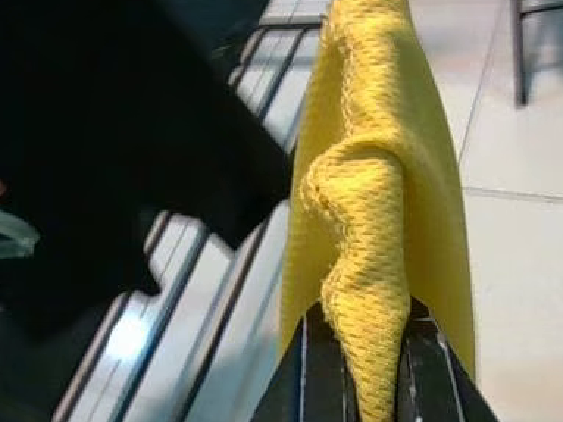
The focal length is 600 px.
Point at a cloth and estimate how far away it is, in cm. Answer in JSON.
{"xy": [375, 203], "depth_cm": 8.7}
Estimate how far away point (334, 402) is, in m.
0.071
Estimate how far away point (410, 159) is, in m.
0.097
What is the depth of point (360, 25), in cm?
11.7
